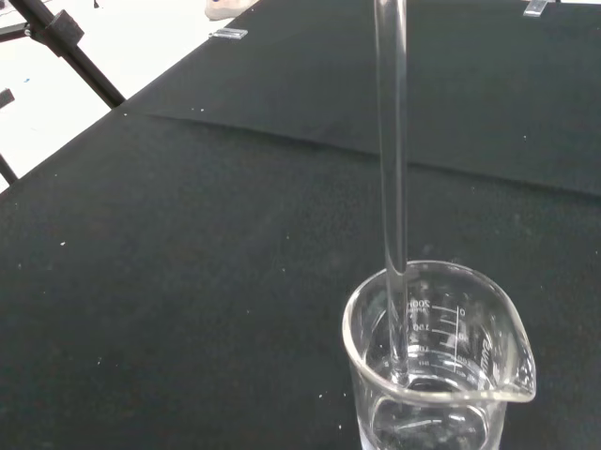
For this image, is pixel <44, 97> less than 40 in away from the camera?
no
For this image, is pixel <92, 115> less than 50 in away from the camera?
no
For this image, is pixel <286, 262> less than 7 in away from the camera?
no
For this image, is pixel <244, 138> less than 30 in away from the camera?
yes
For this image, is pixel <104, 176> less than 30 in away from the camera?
yes
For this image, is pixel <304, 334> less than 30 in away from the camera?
yes
